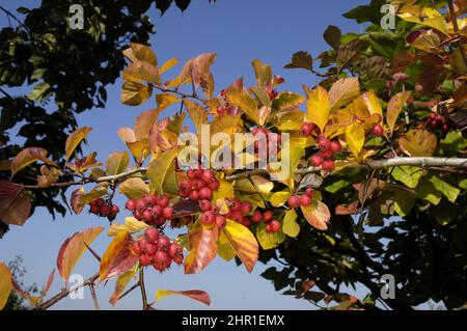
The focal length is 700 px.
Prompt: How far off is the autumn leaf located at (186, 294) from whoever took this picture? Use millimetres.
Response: 636 millimetres

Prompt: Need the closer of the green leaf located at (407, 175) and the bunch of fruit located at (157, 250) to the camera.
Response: the bunch of fruit

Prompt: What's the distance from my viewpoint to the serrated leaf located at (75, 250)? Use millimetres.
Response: 657 millimetres

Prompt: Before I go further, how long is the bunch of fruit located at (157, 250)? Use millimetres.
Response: 50 millimetres

